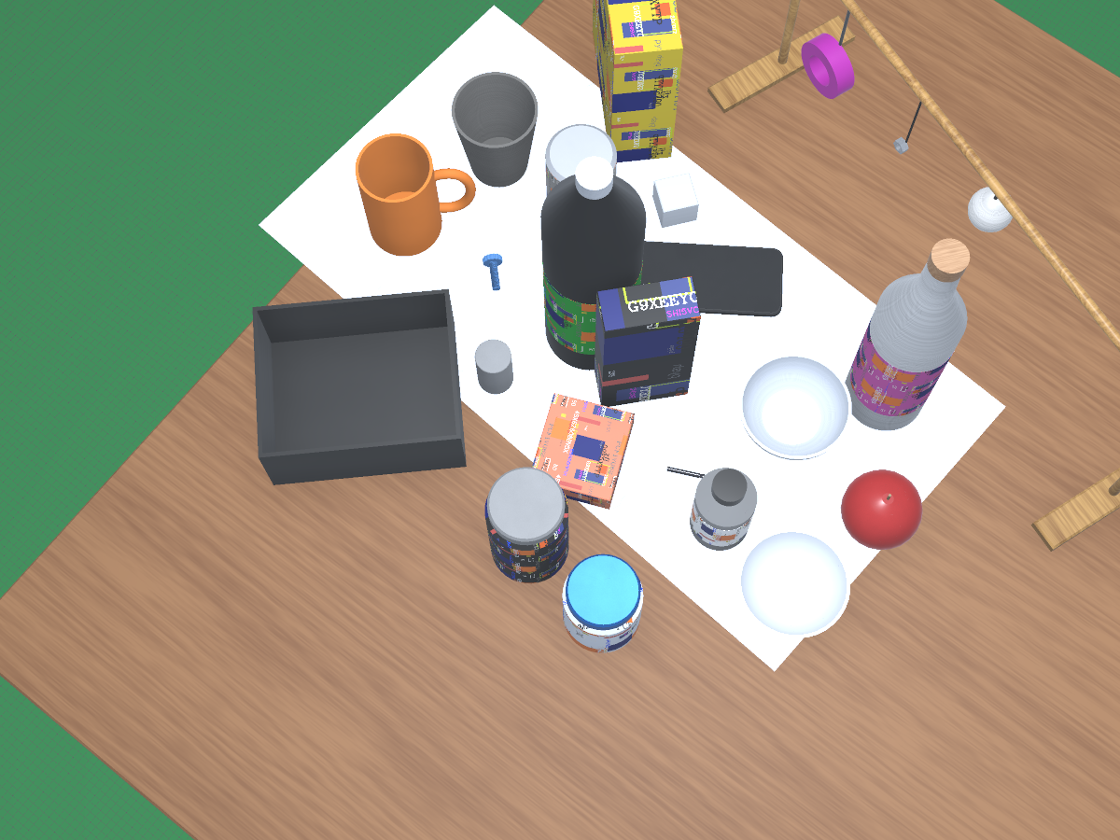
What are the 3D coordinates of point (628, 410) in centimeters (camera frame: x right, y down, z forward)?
(6.5, -0.9, 159.0)

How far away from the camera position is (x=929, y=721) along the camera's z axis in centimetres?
148.8

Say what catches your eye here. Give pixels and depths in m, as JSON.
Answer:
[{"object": "bottle", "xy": [722, 509], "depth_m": 1.458}, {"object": "box", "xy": [645, 341], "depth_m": 1.451}]

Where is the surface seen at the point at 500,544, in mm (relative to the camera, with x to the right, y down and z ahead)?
(-50, 106, 1432)

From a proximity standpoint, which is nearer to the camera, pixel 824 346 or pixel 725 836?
pixel 725 836

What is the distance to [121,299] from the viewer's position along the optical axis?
2485 mm

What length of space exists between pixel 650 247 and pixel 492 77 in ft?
0.73

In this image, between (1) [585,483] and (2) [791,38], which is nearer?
(1) [585,483]

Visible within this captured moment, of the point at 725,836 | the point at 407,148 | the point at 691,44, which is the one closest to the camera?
the point at 725,836

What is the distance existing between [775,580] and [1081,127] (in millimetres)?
570

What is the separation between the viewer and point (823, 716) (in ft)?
4.89

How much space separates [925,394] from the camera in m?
1.51

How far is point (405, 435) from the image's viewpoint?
5.184ft

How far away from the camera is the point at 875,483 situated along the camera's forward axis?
4.913 feet

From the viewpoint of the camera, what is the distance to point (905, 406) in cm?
152.0

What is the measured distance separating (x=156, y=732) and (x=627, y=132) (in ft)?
2.33

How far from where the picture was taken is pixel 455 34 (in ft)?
8.64

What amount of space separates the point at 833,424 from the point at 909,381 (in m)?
0.13
